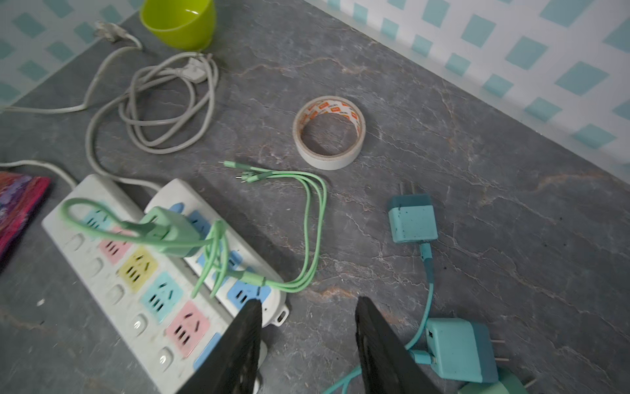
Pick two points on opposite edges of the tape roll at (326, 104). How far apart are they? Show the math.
True span ≈ 9.4 cm
Edge pixels: (328, 96), (328, 170)
Span in pixels = 170 - 96 = 74 px
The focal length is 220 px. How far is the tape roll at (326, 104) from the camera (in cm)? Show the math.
Depth = focal length · true span / span in pixels = 220 · 9.4 / 74 = 27.9 cm
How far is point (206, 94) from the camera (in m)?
0.348
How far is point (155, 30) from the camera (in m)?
0.319
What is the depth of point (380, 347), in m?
0.067
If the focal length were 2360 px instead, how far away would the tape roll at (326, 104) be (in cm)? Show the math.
Depth = focal length · true span / span in pixels = 2360 · 9.4 / 74 = 299.8 cm
